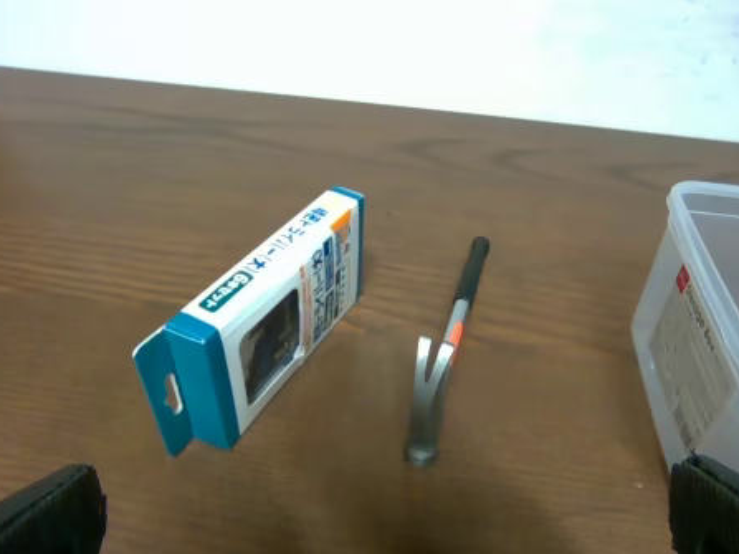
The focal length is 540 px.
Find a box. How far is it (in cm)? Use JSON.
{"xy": [219, 361], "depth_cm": 22.6}
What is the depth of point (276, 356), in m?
0.272
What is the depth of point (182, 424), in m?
0.249
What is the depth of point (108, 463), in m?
0.254
